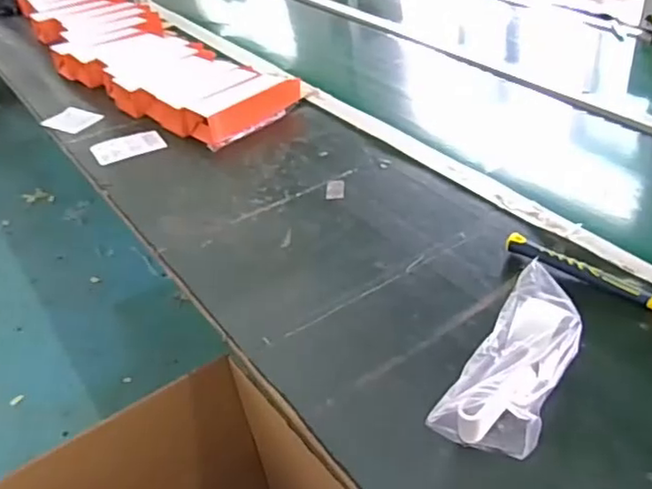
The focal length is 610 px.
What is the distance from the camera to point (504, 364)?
0.54 meters

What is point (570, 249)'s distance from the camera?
0.72 meters

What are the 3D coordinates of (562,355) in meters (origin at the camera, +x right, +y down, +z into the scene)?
(0.221, 0.103, 0.546)

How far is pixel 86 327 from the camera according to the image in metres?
1.88

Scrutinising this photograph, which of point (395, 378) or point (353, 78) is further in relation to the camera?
point (353, 78)

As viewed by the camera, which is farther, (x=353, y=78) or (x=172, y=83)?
(x=353, y=78)

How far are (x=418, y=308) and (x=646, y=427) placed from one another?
0.865 ft

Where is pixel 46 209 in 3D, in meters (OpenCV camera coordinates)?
(-1.023, -0.128, 2.358)

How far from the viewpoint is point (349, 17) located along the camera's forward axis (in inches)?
87.46

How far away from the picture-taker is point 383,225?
0.81m

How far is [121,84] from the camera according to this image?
1.12 metres

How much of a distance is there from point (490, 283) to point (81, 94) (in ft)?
3.11

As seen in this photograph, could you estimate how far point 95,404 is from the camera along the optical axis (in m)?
1.61

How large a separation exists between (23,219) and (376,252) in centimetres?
195.9

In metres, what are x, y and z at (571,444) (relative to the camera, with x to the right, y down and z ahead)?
(0.219, 0.179, 0.518)

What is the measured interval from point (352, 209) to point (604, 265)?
0.34 metres

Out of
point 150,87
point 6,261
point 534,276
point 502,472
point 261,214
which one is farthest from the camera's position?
point 6,261

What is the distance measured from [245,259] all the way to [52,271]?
149.5 cm

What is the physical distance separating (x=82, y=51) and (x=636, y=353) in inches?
45.93

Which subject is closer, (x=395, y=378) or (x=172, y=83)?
(x=395, y=378)

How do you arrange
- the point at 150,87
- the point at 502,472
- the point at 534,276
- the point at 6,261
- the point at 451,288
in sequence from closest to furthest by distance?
the point at 502,472, the point at 534,276, the point at 451,288, the point at 150,87, the point at 6,261

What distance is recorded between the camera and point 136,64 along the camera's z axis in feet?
3.94

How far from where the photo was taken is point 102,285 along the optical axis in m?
2.01
